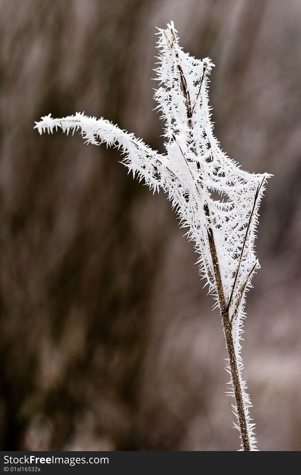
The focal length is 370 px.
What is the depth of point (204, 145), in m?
0.101
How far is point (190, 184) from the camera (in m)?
0.099
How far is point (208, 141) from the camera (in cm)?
10.2
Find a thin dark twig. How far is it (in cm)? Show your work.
Pixel: (245, 242)
Opposite edges: (227, 308), (264, 176)
Size in pixels = sqrt((264 - 227)^2 + (308 - 176)^2) = 137 px
True size ≈ 3.8 cm
Depth = focal length * true size / size in pixels = 370 * 3.8 / 137 = 10.3 cm
